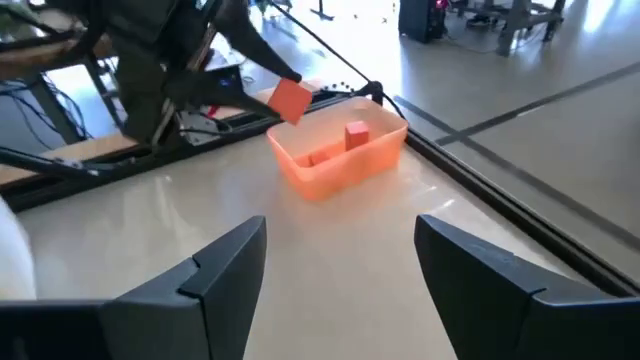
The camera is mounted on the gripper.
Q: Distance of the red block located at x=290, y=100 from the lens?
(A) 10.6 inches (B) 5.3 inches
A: A
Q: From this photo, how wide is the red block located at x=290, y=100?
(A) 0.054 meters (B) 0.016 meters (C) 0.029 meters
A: C
